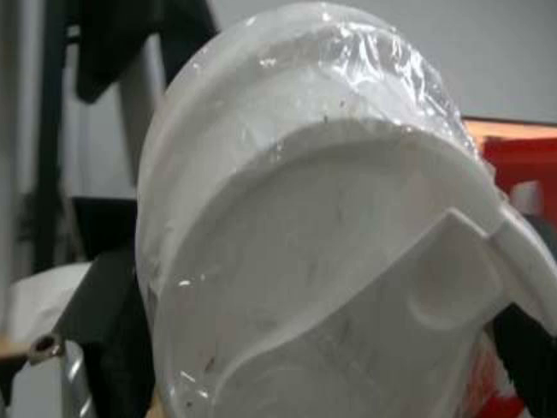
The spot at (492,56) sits 3.94 meters from the camera.
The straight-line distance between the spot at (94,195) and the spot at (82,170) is 0.13 meters.
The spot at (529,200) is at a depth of 0.48 meters.
